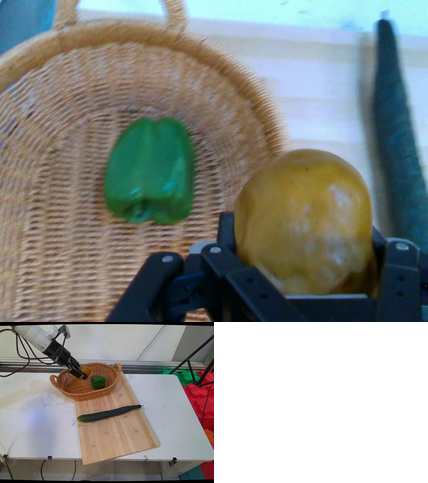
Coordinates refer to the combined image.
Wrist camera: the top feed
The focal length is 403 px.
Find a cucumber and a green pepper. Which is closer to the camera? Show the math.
Cucumber: pixel (398, 127), depth: about 38.4 cm
Green pepper: pixel (150, 171), depth: about 30.5 cm
Depths: 30.5 < 38.4
Closer: green pepper
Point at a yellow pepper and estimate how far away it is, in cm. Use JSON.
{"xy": [304, 218], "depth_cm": 13.8}
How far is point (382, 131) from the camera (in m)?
0.393
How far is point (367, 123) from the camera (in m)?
0.422
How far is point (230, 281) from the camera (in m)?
0.109
